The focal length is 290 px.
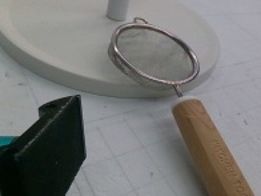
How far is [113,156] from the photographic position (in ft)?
0.565

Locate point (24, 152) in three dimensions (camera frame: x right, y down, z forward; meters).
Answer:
(-0.023, 0.012, 0.068)

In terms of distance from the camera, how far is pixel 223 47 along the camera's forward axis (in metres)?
0.306

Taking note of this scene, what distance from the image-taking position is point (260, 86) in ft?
0.858

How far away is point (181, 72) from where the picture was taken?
22.8cm

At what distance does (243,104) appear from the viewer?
0.234m

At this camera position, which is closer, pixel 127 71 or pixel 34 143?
pixel 34 143

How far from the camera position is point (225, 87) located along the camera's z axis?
0.249m

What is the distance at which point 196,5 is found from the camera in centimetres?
38.2

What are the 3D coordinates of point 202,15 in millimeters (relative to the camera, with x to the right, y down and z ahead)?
(94, -106, 363)

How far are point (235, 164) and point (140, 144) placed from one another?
59mm

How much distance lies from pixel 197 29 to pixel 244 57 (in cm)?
5.9

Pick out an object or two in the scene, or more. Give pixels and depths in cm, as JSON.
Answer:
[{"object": "handle", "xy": [225, 172], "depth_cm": 15.3}, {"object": "strainer bowl", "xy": [153, 59], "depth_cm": 23.6}]

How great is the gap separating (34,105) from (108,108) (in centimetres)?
4.7

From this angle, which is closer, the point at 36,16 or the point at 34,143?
the point at 34,143

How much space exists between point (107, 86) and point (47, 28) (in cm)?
7.9

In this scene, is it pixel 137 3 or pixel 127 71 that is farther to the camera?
pixel 137 3

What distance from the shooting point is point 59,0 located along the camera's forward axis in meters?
0.287
